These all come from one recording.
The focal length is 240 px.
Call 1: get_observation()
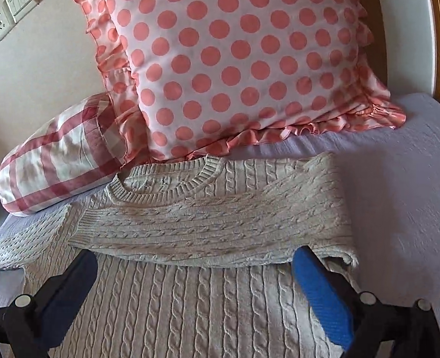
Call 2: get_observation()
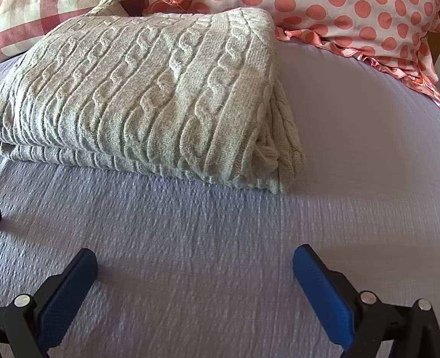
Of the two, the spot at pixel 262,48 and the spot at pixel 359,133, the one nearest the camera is the spot at pixel 262,48.
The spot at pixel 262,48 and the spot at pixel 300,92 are 0.094m apart.
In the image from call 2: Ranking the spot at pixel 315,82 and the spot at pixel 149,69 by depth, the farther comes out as the spot at pixel 315,82.
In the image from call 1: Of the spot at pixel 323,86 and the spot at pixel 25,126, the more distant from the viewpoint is the spot at pixel 25,126.
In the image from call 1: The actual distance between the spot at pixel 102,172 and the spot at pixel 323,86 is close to 0.404m.
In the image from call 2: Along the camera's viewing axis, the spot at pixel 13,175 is 0.125m out.
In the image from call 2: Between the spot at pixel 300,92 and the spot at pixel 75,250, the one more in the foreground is the spot at pixel 75,250.
